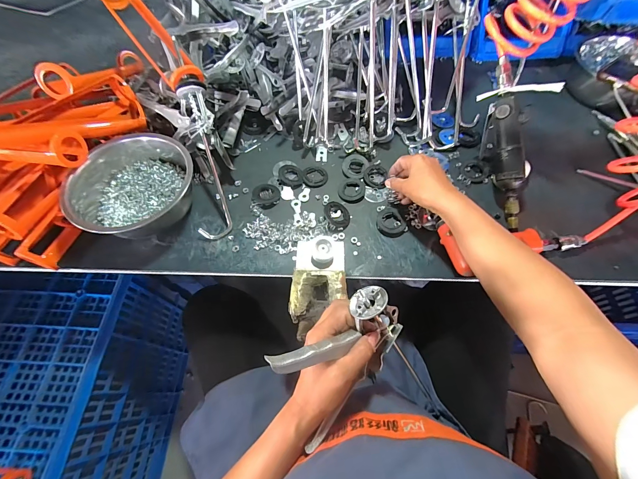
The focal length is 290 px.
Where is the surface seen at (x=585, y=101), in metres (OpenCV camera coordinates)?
(0.585, -0.303, 0.635)

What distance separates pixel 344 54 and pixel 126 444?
0.997 m

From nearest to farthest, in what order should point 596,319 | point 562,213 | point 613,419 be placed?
point 613,419 → point 596,319 → point 562,213

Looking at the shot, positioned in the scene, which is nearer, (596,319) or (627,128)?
(596,319)

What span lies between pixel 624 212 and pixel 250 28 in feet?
2.301

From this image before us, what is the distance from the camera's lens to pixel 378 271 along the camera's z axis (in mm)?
449

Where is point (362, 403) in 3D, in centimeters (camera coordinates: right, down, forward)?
(5.2, 19.3, 34.1)

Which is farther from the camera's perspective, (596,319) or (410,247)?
(410,247)

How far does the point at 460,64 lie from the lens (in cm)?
53.4

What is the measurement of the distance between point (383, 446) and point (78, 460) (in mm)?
620

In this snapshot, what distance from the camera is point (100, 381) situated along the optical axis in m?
0.583

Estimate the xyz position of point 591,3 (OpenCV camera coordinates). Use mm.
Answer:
(563, -486, 597)

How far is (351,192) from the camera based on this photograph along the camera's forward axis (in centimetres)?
51.6

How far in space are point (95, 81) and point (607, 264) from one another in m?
0.892

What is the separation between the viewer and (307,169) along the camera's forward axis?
54.2 cm

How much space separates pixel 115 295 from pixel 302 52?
62.5 cm

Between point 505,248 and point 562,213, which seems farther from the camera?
point 562,213

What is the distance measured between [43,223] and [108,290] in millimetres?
251

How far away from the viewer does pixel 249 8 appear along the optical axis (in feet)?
1.774

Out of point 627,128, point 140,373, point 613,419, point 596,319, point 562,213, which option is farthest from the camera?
point 140,373

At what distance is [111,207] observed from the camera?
47.8 cm

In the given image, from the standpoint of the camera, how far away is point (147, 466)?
2.527 ft

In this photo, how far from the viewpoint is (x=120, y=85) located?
508 millimetres
